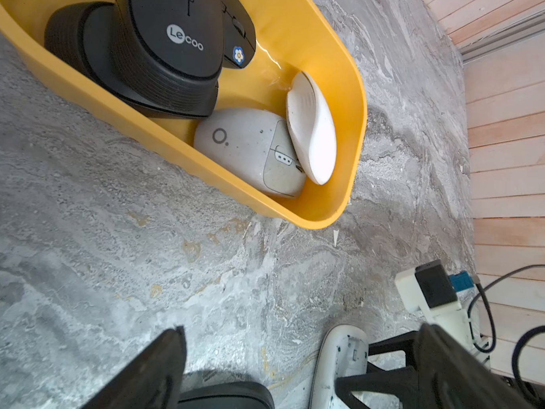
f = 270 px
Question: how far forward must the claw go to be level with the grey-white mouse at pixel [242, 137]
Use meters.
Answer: 0.132 m ahead.

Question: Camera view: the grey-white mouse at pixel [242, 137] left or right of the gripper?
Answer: Left, judging by the image.

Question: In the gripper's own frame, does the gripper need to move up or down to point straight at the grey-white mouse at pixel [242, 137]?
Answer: You'd move up.

